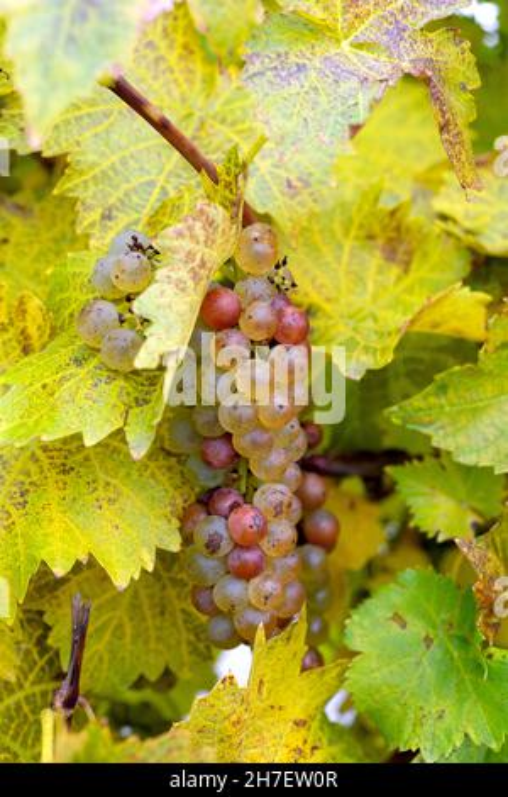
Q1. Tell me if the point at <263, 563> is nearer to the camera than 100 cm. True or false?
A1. True

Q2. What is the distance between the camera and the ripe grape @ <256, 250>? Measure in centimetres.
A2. 55.2 cm

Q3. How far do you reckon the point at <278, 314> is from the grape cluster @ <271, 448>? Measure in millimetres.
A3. 45 mm

